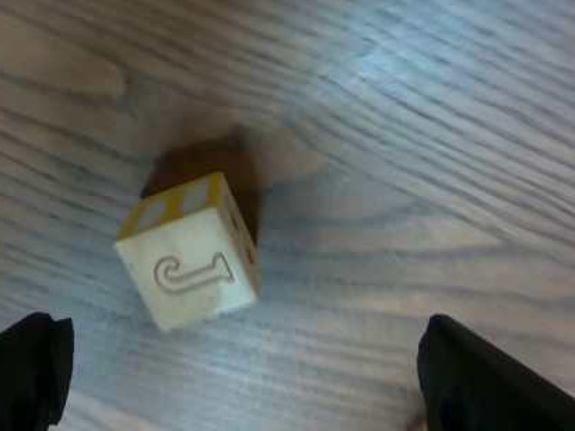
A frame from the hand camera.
The J-marked cube lies ahead of the gripper tips, along the gripper axis, by 28 millimetres.
To bring the tool in line with the J-marked cube, nudge it left.
